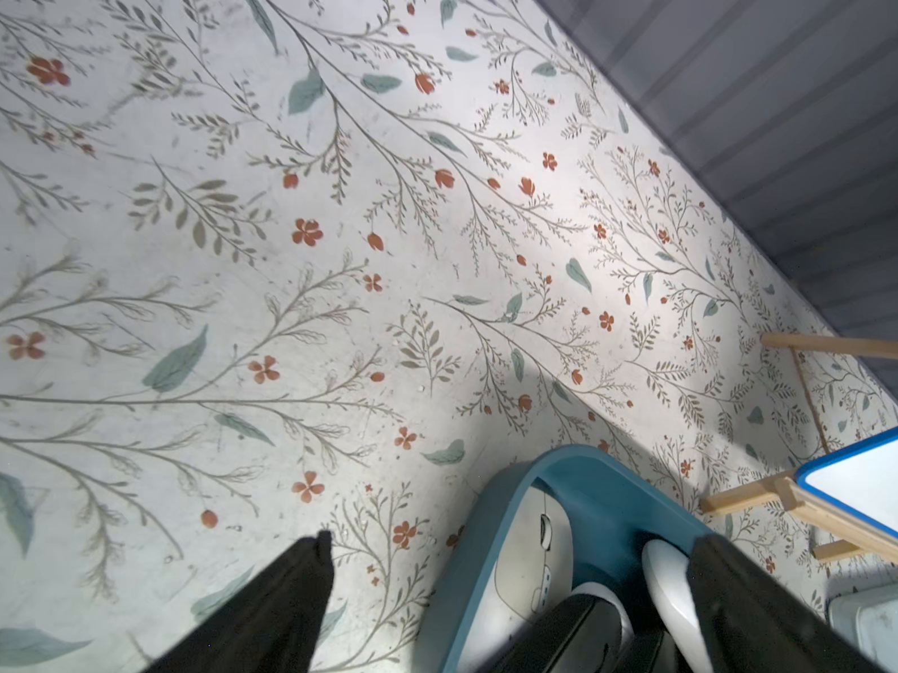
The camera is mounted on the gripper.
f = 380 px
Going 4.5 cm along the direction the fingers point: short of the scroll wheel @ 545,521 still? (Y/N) Y
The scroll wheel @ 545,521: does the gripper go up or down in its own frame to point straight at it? down
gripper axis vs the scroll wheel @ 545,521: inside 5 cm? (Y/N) N
